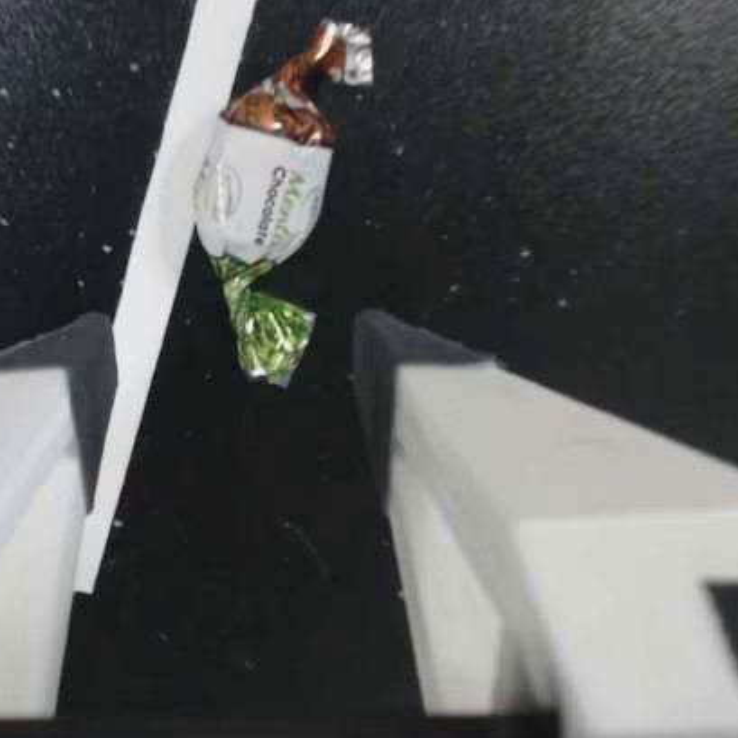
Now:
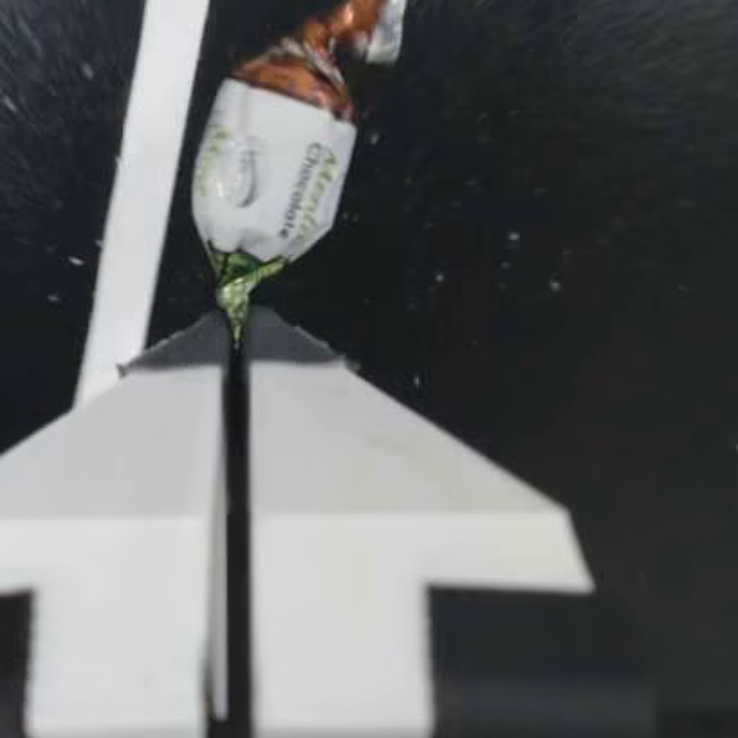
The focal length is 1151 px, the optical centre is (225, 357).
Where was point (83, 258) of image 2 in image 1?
[113, 246]
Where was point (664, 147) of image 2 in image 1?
[667, 179]
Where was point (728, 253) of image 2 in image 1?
[722, 284]
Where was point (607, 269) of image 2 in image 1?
[610, 293]
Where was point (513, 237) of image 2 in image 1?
[525, 254]
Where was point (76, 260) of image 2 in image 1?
[107, 247]
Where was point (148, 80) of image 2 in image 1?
[190, 79]
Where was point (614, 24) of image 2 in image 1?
[624, 60]
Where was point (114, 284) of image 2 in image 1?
[142, 274]
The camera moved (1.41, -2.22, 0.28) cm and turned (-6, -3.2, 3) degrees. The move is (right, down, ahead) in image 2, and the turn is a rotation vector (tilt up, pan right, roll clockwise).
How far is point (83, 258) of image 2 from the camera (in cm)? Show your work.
Match in image 1: (113, 246)
Lens distortion: small
With the camera's turn undone = (113, 246) rotated by (6, 3.2, -3) degrees = (168, 128)
Disparity in y = 128 - 258 = -130 px
Pixels from centre = 128 - 357 = -229 px
Depth = (focal length * move down - pixels from centre * move ahead) / disparity = (1151 * (-2.22) - (-229) * 0.28) / (-130) = (-2555.22 - (-64.12)) / (-130) = -2491.1 / (-130) = 19.2 cm
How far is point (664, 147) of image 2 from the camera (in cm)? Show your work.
Match in image 1: (667, 179)
Lens distortion: small
With the camera's turn undone = (667, 179) rotated by (6, 3.2, -3) degrees = (740, 21)
Disparity in y = 21 - 147 = -126 px
Pixels from centre = 21 - 357 = -336 px
Depth = (focal length * move down - pixels from centre * move ahead) / disparity = (1151 * (-2.22) - (-336) * 0.28) / (-126) = (-2555.22 - (-94.08)) / (-126) = -2461.14 / (-126) = 19.5 cm
